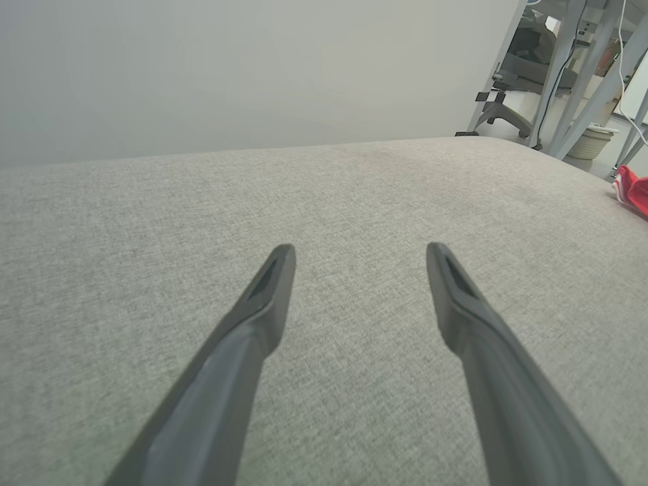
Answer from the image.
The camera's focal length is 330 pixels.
From the camera's viewpoint, the farther of the spot at pixel [90, 225] and the spot at pixel [167, 32] is the spot at pixel [167, 32].
The scene depth at the spot at pixel [370, 323] is 0.138 m.
The spot at pixel [561, 321] is at a depth of 0.161 m.
A straight line from the spot at pixel [592, 349] to the spot at pixel [370, 323] would be 0.113 m long.
Looking through the camera, the spot at pixel [592, 349] is about 0.150 m away.
